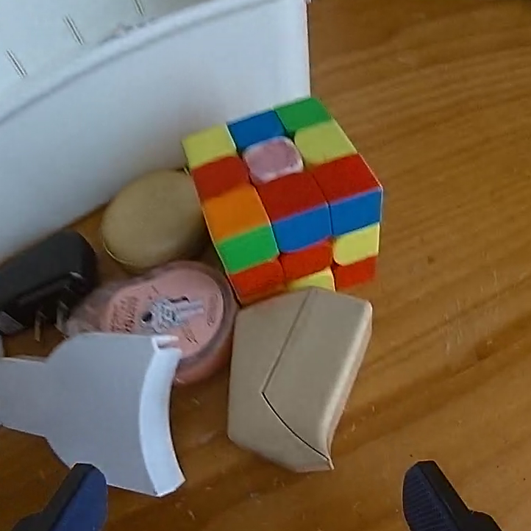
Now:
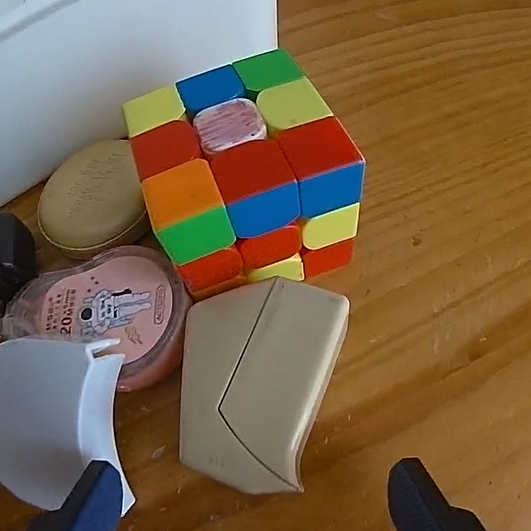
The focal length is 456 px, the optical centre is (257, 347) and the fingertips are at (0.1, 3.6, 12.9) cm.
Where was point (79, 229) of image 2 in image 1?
[139, 246]
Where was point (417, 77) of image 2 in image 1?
[434, 116]
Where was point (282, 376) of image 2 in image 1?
[315, 366]
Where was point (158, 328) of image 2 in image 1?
[211, 329]
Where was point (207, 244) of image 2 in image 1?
[255, 256]
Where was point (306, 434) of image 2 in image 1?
[335, 415]
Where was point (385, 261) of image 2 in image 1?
[404, 277]
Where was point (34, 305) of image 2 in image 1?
[99, 310]
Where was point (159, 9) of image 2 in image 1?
[207, 61]
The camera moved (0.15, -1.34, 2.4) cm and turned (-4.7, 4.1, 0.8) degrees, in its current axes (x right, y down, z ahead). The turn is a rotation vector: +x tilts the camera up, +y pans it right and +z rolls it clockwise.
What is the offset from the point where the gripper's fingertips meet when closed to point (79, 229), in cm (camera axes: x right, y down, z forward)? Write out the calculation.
Same point in image 1: (139, 246)
Lens distortion: too large to triangulate
Depth ≈ 15.6 cm
Right of the camera ≈ -6.6 cm
Down from the camera ≈ -4.4 cm
From the fingertips = (right, down, depth) − fingertips = (-6.6, -4.4, 15.6) − (0.1, 3.6, 12.9) = (-6.7, -8.0, 2.7) cm
Is that point where the fingertips would close? no
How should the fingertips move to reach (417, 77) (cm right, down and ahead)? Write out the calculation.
Same point in image 1: (434, 116)
Lens distortion: too large to triangulate
Depth ≈ 17.8 cm
Right of the camera ≈ 7.5 cm
Down from the camera ≈ -12.7 cm
From the fingertips = (right, down, depth) − fingertips = (7.5, -12.7, 17.8) − (0.1, 3.6, 12.9) = (7.4, -16.3, 4.9) cm
Is that point where the fingertips would close? no
